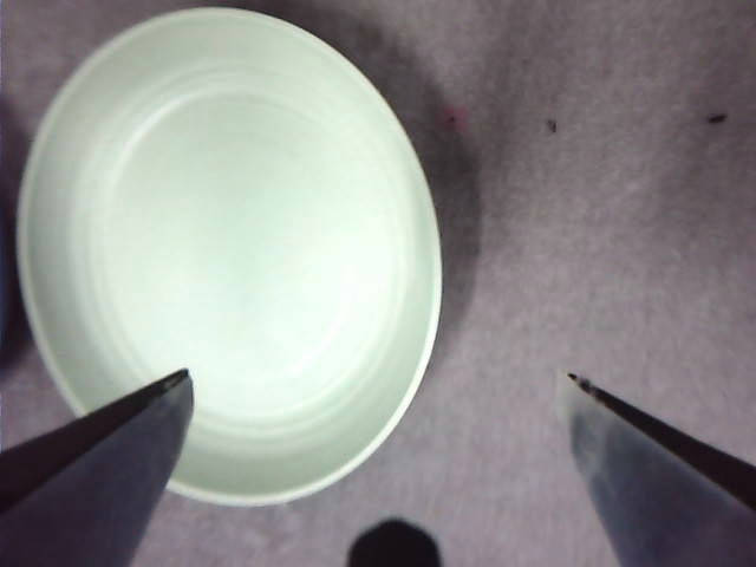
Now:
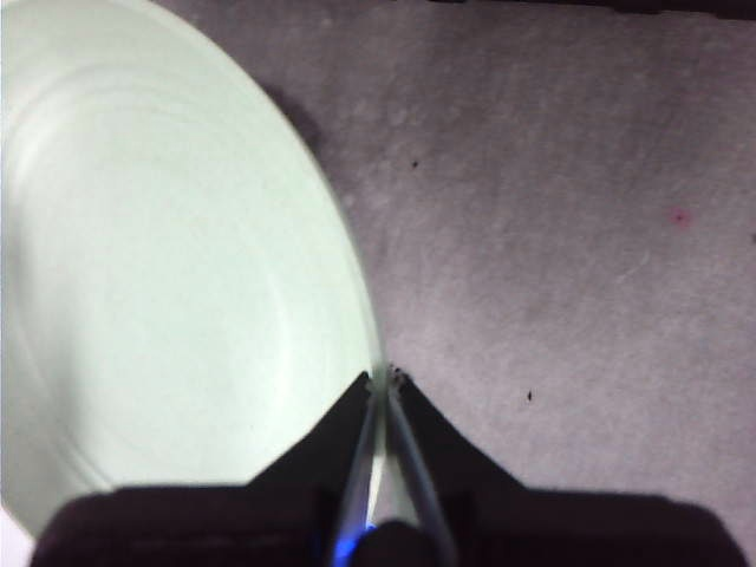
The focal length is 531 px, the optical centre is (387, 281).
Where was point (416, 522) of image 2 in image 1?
on the gripper
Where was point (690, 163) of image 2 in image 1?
[448, 42]
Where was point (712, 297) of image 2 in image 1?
[515, 222]
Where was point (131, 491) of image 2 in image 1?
on the gripper
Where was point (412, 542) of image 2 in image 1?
on the gripper
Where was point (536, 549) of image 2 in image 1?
on the gripper
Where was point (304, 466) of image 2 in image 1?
on the gripper
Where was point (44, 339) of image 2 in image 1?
out of view
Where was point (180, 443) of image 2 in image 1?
out of view
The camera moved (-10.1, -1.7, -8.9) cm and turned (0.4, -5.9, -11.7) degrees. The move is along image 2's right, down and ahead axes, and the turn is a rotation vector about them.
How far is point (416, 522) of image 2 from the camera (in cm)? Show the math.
In image 1: it moves with the camera, so can't triangulate
Depth by eye ≈ 8.8 cm
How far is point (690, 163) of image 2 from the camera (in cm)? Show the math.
In image 1: (448, 42)
Lens distortion: small
Without the rotation = (448, 42) rotated by (-0.4, 5.9, 11.7) degrees = (552, 64)
Shift in x = 552 - 690 = -138 px
Pixels from centre = 552 - 387 = 165 px
Depth = (focal length · move right - pixels from centre · move ahead) / shift = (531 · (-10.1) - 165 · (-8.9)) / (-138) = (-5363.1 - (-1468.5)) / (-138) = -3894.6 / (-138) = 28.2 cm
